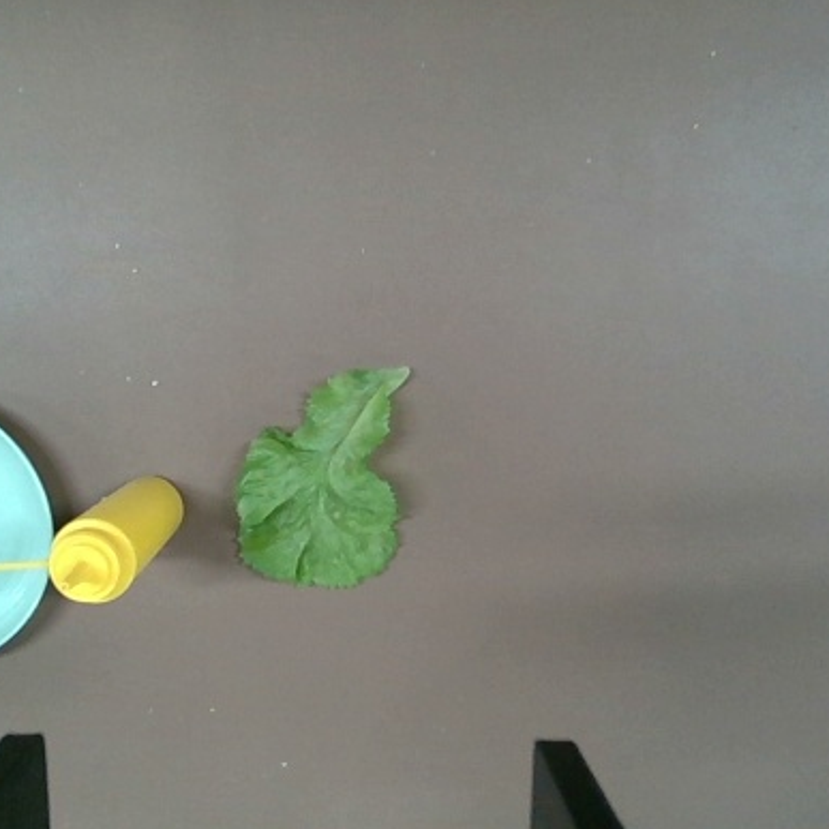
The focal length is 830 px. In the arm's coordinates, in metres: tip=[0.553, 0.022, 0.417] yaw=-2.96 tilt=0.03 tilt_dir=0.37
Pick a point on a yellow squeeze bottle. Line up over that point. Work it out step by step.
Yellow squeeze bottle: at (114, 543)
Spot straight below the gripper: (348, 473)
Gap right in the image ≈ -0.122 m
Gap up in the image ≈ -0.018 m
Image right, in the arm's axes = (cos(yaw), sin(yaw)) = (cos(-2.96), sin(-2.96)) = (-0.984, -0.181)
Image up, in the arm's axes = (-sin(yaw), cos(yaw)) = (0.181, -0.984)
Move = gap right × image right + gap up × image up = -0.122 × (-0.984, -0.181) + (-0.018) × (0.181, -0.984) = (0.117, 0.040) m
Target = tip + move = (0.553, 0.022) + (0.117, 0.040) = (0.670, 0.062) m
Distance to move = √(0.117² + 0.040²) = 0.124 m
Lined up before moving (within 0.02 m)? 0.124 ≥ 0.02, so no
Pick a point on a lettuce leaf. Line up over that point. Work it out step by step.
Lettuce leaf: at (328, 487)
Spot straight below the gripper: (348, 473)
Gap right in the image ≈ -0.014 m
Gap up in the image ≈ -0.010 m
Image right, in the arm's axes = (cos(yaw), sin(yaw)) = (cos(-2.96), sin(-2.96)) = (-0.984, -0.181)
Image up, in the arm's axes = (-sin(yaw), cos(yaw)) = (0.181, -0.984)
Move = gap right × image right + gap up × image up = -0.014 × (-0.984, -0.181) + (-0.010) × (0.181, -0.984) = (0.012, 0.012) m
Target = tip + move = (0.553, 0.022) + (0.012, 0.012) = (0.565, 0.034) m
Distance to move = √(0.012² + 0.012²) = 0.017 m
Lined up before moving (within 0.02 m)? 0.017 < 0.02, so yes
